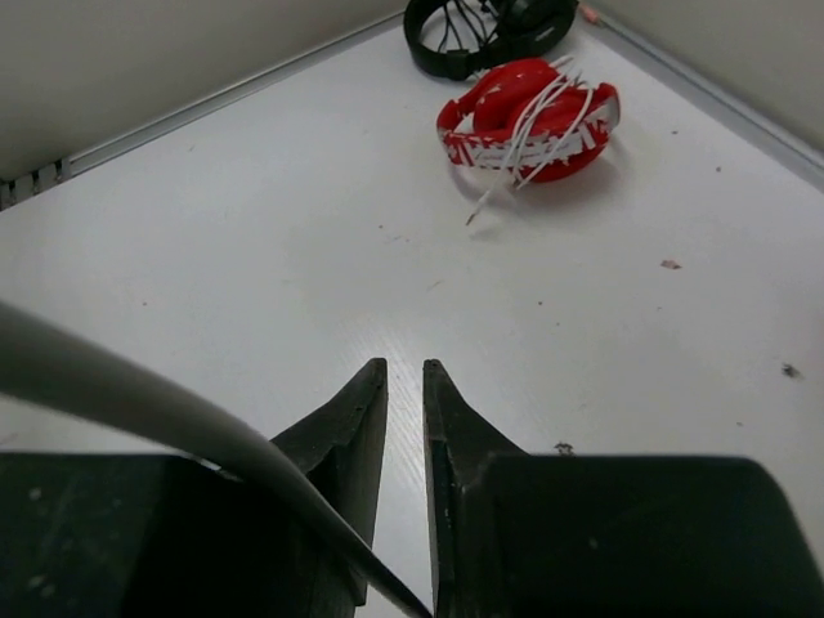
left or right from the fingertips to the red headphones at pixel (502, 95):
right
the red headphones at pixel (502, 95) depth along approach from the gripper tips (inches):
13.1
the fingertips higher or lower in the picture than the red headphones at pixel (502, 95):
lower
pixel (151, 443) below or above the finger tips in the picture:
below
